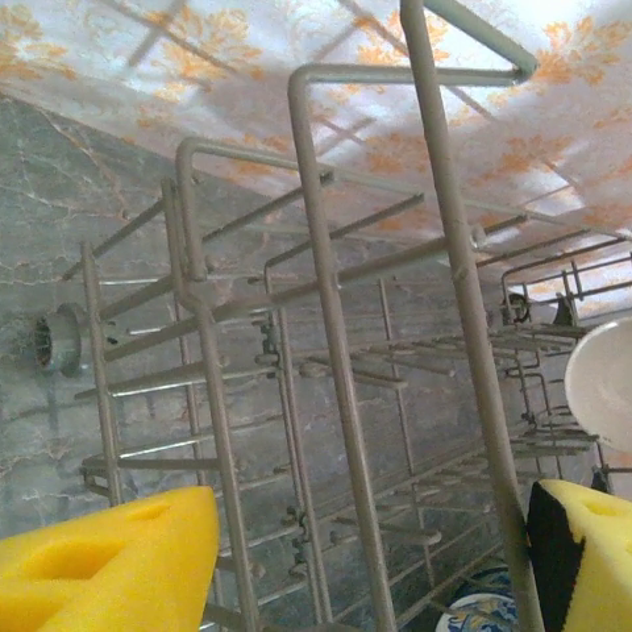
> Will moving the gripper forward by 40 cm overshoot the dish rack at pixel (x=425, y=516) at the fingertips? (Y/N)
Y
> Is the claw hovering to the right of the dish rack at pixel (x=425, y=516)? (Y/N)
N
